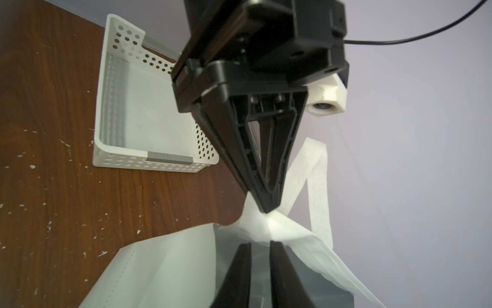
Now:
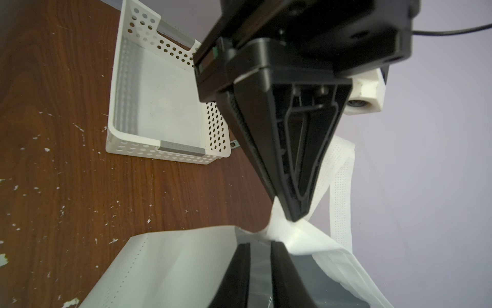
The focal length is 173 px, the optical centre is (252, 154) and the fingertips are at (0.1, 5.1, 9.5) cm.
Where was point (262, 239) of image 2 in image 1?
[237, 230]
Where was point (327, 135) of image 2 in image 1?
[289, 135]
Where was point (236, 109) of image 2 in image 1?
[206, 118]
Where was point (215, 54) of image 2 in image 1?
[186, 72]
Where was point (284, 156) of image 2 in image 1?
[250, 155]
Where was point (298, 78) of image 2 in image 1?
[254, 89]
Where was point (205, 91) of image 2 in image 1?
[181, 103]
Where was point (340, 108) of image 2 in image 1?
[299, 112]
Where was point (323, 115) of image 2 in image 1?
[286, 118]
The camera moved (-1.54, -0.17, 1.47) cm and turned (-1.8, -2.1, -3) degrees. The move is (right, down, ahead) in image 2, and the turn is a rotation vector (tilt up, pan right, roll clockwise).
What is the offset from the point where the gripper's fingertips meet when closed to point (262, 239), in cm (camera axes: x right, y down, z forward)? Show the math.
Match in image 1: (237, 230)
Lens distortion: small
With the camera's turn undone = (237, 230) rotated by (1.8, 2.1, 3) degrees = (240, 223)
Shift in x = 240 - 262 = -22 px
Pixels from centre = 240 - 252 = -12 px
Depth = (focal length * move right - pixels from centre * move ahead) / shift = (173 * (-1.54) - (-12) * 1.47) / (-22) = (-266.42 - (-17.64)) / (-22) = -248.78 / (-22) = 11.3 cm
Right of the camera ~ 0.7 cm
Down from the camera ~ 5.2 cm
Offset = (right, down, depth) - fingertips = (0.7, 5.2, 11.3) - (0.1, 5.1, 9.5) = (0.6, 0.1, 1.8) cm
If I closed now, would that point be between the fingertips? no
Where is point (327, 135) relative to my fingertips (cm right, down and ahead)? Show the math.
Match in image 1: (289, 135)
Lens distortion: small
With the camera's turn undone = (289, 135) rotated by (1.8, 2.1, 3) degrees = (297, 131)
Shift in x = 297 - 327 = -30 px
Pixels from centre = 297 - 252 = 45 px
Depth = (focal length * move right - pixels from centre * move ahead) / shift = (173 * (-1.54) - 45 * 1.47) / (-30) = (-266.42 - 66.15) / (-30) = -332.57 / (-30) = 11.1 cm
Right of the camera = (x - centre x) * depth / focal length = (327 - 252) * 11.1 / 173 = 4.8 cm
Down from the camera = (y - centre y) * depth / focal length = (135 - 154) * 11.1 / 173 = -1.2 cm
Offset = (right, down, depth) - fingertips = (4.8, -1.2, 11.1) - (0.1, 5.1, 9.5) = (4.7, -6.3, 1.6) cm
If I closed now, would that point be between the fingertips? no
